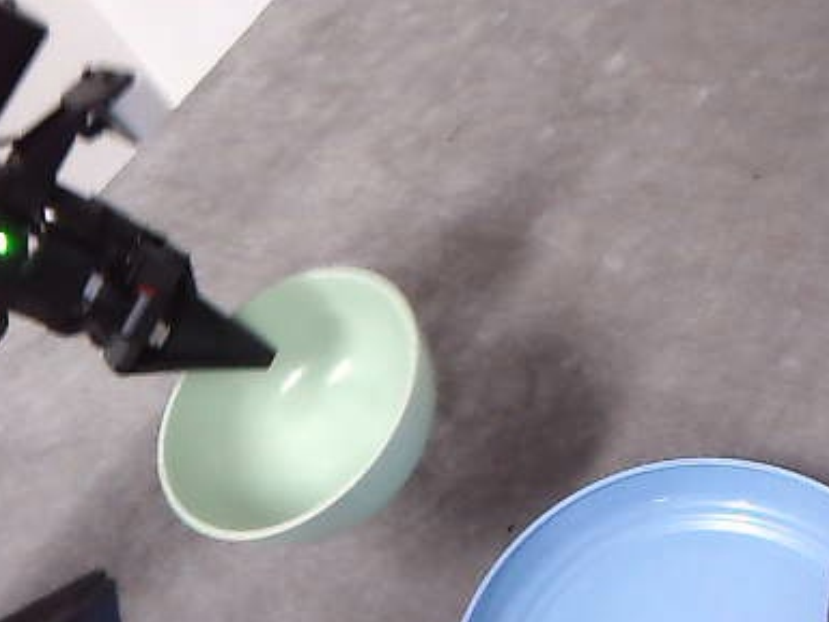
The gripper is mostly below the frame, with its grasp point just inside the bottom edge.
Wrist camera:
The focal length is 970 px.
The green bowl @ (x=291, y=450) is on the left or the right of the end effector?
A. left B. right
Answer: A
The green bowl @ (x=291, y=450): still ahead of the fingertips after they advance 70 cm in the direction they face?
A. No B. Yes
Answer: A
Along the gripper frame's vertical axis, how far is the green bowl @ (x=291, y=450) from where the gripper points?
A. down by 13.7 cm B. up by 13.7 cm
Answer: A
